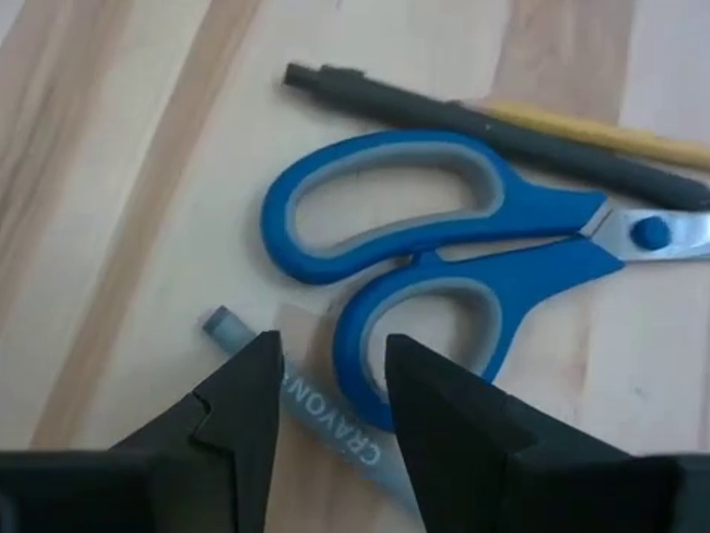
Gripper-frame vertical error to the grey crayon located at column 321, row 415?
Around 1.2cm down, I think.
In the tool frame, what is the left/right and up/down move toward the yellow pencil located at column 613, row 136?
Shift 8.8cm to the right and 4.3cm up.
what sideways move puts the gripper in line with the grey crayon located at column 321, row 415?
That's 0.3cm to the left.
Please report the left/right offset of the black pen located at column 479, row 126 from the gripper.
4.3cm to the right, more or less.
How far forward, along the gripper's axis, is the black pen located at column 479, row 126 from the tips of the jaws?
About 4.2cm along the axis.
